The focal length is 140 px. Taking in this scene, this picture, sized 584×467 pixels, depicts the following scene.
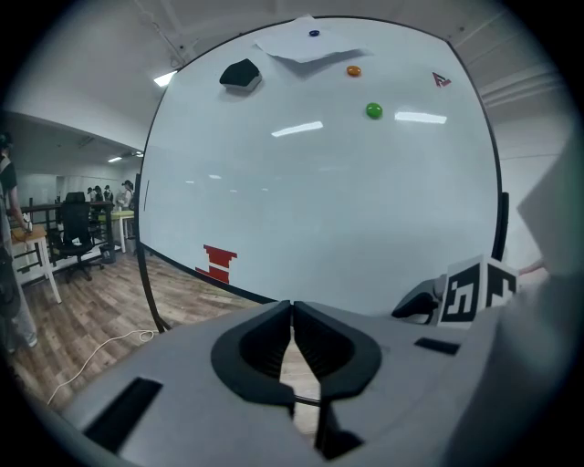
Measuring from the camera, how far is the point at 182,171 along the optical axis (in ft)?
1.044

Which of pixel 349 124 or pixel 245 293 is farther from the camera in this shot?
pixel 245 293

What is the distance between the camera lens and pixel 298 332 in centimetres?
9.4

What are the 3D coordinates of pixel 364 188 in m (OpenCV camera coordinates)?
(0.122, -0.076, 0.209)

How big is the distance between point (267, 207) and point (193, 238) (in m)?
0.236

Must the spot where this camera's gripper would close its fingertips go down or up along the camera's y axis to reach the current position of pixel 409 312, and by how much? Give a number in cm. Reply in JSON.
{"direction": "down", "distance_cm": 8.9}

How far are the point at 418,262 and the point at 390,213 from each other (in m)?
0.106

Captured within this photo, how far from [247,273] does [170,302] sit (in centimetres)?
196.3

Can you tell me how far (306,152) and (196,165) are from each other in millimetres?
287

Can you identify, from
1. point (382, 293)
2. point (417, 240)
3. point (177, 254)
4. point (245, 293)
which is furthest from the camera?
point (177, 254)

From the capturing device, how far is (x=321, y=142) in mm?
218

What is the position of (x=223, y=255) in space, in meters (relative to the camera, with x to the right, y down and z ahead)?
(-0.160, 0.053, 0.303)

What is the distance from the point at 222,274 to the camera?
311mm

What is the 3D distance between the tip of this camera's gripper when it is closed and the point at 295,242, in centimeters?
14.7

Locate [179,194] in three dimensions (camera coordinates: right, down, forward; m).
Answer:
(-0.326, -0.113, 0.329)

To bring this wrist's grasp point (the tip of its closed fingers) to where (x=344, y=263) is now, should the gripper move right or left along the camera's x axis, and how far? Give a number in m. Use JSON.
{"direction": "right", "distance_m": 0.086}

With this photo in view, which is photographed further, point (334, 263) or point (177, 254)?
point (177, 254)

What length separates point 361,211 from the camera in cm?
21.5

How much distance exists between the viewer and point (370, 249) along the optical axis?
0.217 metres

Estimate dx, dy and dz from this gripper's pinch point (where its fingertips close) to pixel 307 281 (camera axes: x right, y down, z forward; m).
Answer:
(0.022, 0.038, 0.144)

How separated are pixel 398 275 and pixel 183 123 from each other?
69.8 cm

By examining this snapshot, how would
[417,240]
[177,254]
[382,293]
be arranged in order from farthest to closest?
1. [177,254]
2. [382,293]
3. [417,240]

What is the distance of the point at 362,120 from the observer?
0.630 feet

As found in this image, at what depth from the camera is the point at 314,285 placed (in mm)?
252

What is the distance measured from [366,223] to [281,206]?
6.01 inches

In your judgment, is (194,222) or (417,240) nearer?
(417,240)

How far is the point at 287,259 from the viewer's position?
260 mm
